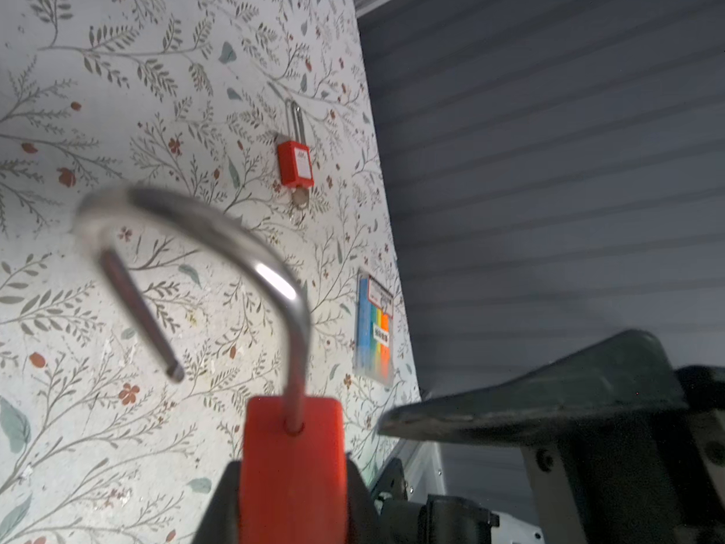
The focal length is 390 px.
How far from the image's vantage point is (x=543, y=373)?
0.434 ft

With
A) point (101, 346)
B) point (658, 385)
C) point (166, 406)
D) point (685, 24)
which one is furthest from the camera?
point (685, 24)

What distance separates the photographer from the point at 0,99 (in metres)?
0.184

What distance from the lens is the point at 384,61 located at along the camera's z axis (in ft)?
2.498

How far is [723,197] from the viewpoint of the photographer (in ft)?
2.025

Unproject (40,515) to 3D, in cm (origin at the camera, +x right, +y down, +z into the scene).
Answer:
(-17.3, 12.3, 18.5)

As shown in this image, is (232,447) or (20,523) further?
(232,447)

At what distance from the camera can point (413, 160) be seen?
2.511ft

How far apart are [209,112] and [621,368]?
0.338 m

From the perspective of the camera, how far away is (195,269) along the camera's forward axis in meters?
0.304

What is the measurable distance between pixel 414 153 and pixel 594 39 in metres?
0.291

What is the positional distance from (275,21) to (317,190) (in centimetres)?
19.6

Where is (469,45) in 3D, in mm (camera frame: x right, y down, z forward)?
(173, -361, 703)

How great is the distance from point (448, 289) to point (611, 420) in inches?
24.94

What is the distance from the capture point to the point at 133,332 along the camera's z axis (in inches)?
9.67

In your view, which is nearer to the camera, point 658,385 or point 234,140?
point 658,385

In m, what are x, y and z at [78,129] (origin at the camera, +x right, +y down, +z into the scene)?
(-0.185, -0.088, 0.224)

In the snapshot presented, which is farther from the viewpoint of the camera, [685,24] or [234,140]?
[685,24]

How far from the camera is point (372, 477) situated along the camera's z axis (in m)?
0.551

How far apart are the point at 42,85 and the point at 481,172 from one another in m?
0.652

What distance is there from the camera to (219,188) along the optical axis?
13.34 inches

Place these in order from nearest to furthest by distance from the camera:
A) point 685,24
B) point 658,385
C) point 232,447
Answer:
point 658,385 → point 232,447 → point 685,24

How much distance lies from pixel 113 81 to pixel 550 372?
0.305m
